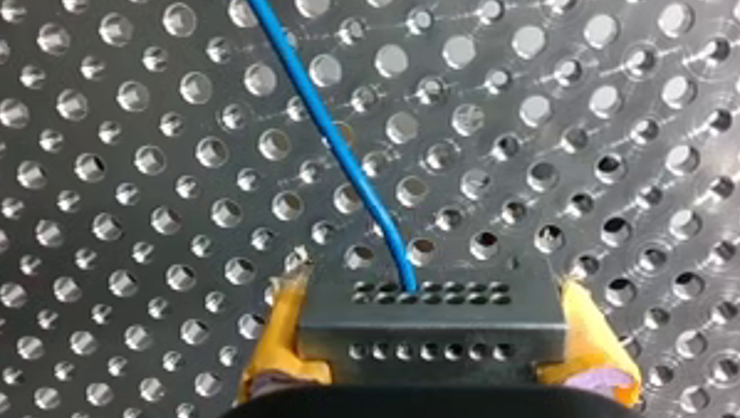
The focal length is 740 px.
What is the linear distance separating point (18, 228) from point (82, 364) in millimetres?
52

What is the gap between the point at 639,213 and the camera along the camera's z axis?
0.220 metres

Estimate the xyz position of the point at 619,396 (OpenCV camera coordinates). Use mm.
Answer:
(39, 29, 114)

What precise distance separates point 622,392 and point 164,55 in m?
0.170

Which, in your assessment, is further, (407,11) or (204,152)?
(204,152)

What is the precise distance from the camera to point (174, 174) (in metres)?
0.239

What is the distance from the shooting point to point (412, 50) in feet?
0.707

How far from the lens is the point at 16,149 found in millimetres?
245

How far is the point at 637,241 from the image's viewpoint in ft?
0.731

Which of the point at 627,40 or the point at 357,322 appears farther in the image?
the point at 627,40

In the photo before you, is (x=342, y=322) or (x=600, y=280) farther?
(x=600, y=280)

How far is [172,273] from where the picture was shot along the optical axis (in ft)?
0.824

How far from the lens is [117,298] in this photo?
256mm

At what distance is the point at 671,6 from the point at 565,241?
74 millimetres

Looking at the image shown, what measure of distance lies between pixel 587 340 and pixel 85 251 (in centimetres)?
18.9

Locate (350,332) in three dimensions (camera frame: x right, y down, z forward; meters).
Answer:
(-0.003, 0.019, 0.116)

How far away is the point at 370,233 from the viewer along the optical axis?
0.235m

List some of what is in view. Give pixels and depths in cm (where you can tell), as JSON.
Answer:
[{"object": "perforated table", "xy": [696, 137], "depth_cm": 21.1}, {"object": "grey connector", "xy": [436, 322], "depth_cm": 11.4}, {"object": "blue cable", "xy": [310, 95]}]
